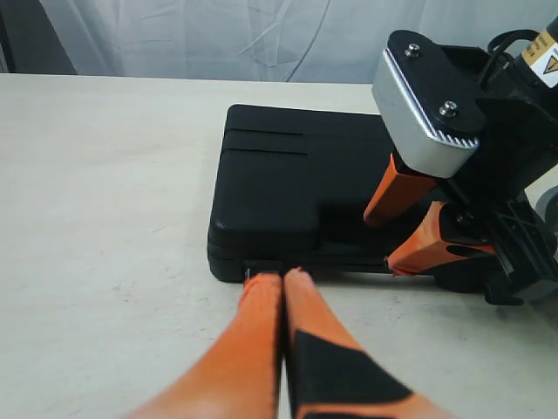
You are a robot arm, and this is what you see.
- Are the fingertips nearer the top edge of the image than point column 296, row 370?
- yes
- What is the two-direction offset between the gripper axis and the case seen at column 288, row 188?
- right by 7mm, down by 55mm
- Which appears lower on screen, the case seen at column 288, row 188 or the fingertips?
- the fingertips
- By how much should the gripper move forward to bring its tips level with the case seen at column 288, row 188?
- ~242mm
